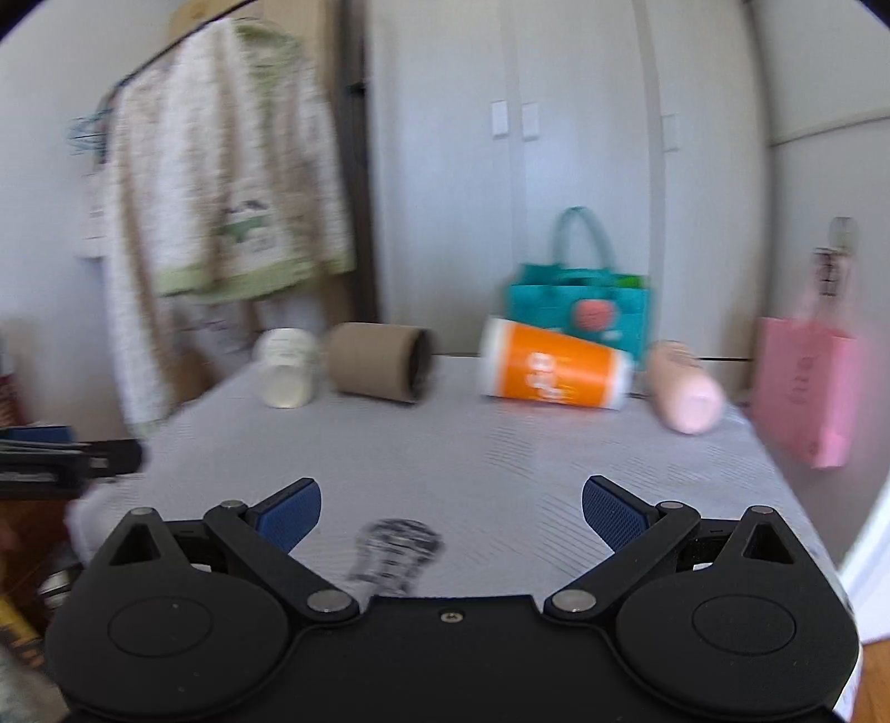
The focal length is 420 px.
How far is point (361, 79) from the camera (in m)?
1.034
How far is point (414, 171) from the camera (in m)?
0.905
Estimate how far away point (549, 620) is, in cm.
5.2
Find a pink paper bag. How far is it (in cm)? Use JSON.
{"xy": [805, 400], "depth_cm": 62.1}
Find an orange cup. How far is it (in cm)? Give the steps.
Pixel: (527, 362)
Opposite edges: (550, 402), (560, 334)
Span in pixels = √((560 − 550)² + (402 − 334)²) = 69 px
Actual span ≈ 6.6 cm
Distance from the camera = focal length × actual span / span in pixels = 420 × 6.6 / 69 = 40.2 cm
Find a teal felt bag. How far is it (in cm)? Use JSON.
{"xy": [594, 305], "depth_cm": 76.2}
